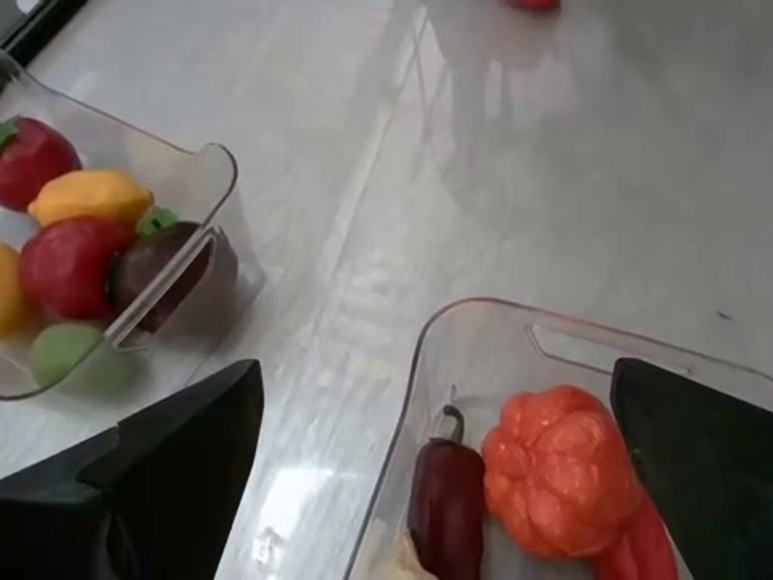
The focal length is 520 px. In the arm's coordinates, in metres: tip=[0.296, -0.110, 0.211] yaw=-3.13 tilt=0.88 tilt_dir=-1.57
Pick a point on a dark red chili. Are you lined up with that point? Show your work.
Dark red chili: pixel (445, 503)
Where the gripper would land if it went straight down: (408, 518)
Error right in the picture ≈ 0.018 m
Error up in the picture ≈ 0.005 m
Picture right, in the arm's axes = (cos(yaw), sin(yaw)) = (cos(-3.13), sin(-3.13)) = (-1.000, -0.012)
Picture up, in the arm's axes = (-sin(yaw), cos(yaw)) = (0.012, -1.000)
Move = error right × picture right + error up × picture up = 0.018 × (-1.000, -0.012) + 0.005 × (0.012, -1.000) = (-0.018, -0.005) m
Goal = tip + move = (0.296, -0.110) + (-0.018, -0.005) = (0.278, -0.115) m
Distance to move = √((-0.018)² + (-0.005)²) = 0.019 m
Lined up (within 0.02 m)? 0.019 < 0.02, so yes
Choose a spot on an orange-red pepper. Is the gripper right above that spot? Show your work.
Orange-red pepper: pixel (559, 468)
Where the gripper would land if it went straight down: (408, 518)
Error right in the picture ≈ 0.064 m
Error up in the picture ≈ 0.011 m
Picture right, in the arm's axes = (cos(yaw), sin(yaw)) = (cos(-3.13), sin(-3.13)) = (-1.000, -0.012)
Picture up, in the arm's axes = (-sin(yaw), cos(yaw)) = (0.012, -1.000)
Move = error right × picture right + error up × picture up = 0.064 × (-1.000, -0.012) + 0.011 × (0.012, -1.000) = (-0.064, -0.012) m
Goal = tip + move = (0.296, -0.110) + (-0.064, -0.012) = (0.232, -0.122) m
Distance to move = √((-0.064)² + (-0.012)²) = 0.065 m
Lined up (within 0.02 m)? 0.065 ≥ 0.02, so no
